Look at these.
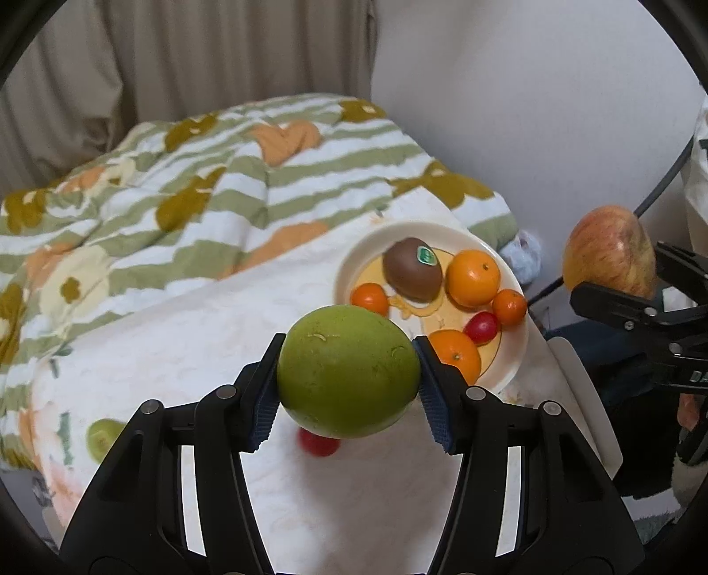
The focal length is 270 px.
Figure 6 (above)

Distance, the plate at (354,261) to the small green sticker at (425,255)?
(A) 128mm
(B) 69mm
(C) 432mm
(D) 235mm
B
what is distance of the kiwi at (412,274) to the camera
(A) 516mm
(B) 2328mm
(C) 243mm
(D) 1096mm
C
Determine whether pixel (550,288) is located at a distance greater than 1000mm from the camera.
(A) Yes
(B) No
B
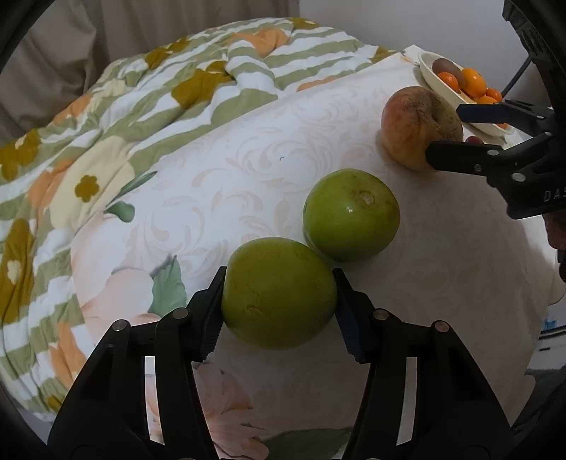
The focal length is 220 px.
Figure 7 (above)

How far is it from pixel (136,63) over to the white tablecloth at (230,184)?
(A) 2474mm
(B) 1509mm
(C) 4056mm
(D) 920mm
D
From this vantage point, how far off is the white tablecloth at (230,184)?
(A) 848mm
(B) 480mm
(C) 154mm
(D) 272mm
C
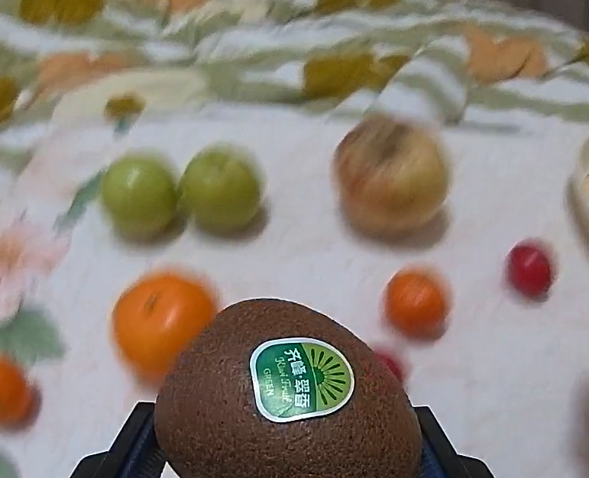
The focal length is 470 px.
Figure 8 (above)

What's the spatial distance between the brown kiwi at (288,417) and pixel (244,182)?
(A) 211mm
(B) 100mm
A
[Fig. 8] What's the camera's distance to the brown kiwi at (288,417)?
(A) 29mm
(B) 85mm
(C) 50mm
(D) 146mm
B
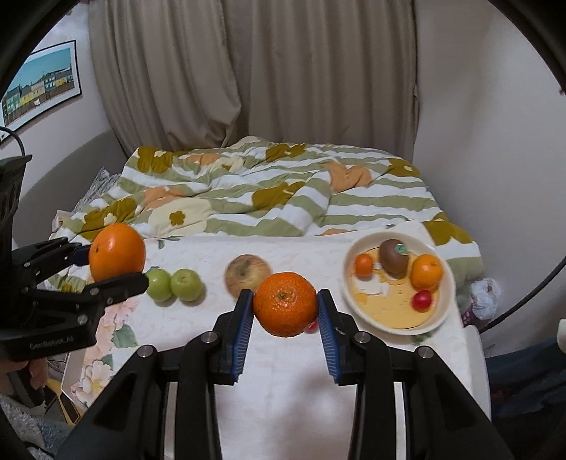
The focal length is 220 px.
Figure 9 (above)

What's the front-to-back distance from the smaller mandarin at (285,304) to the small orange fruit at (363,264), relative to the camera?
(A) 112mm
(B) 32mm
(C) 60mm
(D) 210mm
D
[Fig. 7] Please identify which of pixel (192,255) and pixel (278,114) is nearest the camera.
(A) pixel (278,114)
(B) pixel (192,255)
B
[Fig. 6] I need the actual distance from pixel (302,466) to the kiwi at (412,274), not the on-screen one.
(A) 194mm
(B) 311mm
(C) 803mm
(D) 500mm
A
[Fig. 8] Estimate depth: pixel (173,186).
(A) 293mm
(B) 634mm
A
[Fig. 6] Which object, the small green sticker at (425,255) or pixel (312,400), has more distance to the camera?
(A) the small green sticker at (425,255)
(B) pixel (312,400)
A
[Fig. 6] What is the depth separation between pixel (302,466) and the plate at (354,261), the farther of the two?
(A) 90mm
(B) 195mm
A
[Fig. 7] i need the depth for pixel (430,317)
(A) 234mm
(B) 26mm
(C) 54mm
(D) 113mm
D
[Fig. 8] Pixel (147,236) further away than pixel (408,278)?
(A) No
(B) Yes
B
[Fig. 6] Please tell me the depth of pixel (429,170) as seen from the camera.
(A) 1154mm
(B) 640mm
B
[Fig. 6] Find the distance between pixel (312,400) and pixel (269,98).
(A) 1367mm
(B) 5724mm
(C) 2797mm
A
